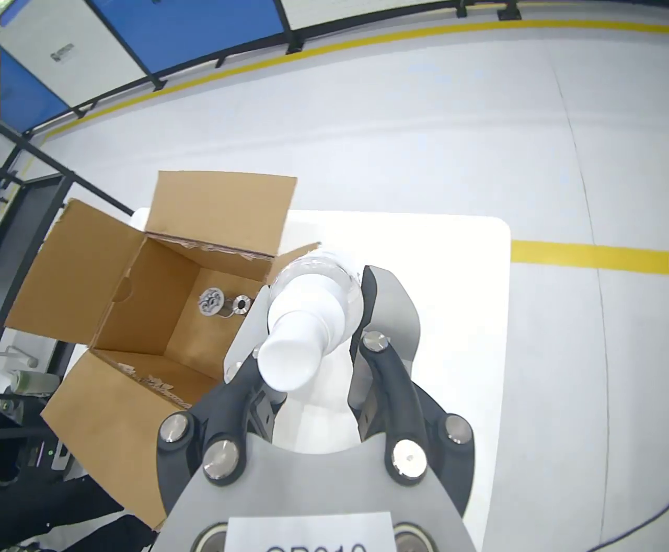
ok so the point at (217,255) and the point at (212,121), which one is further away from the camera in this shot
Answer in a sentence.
In terms of distance to the camera, between the point at (217,255) and the point at (212,121) the larger belongs to the point at (212,121).
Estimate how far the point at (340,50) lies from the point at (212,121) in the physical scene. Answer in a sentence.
The point at (212,121) and the point at (340,50) sit about 1.09 m from each other.
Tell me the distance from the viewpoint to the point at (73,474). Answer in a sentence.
The z-distance from the camera to the point at (73,474) is 1.22 m.
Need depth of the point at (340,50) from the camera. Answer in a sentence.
From the viewpoint of this photo, the point at (340,50) is 1.75 m away.
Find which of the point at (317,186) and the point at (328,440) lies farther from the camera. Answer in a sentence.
Depth comparison of the point at (317,186) and the point at (328,440): the farther is the point at (317,186).
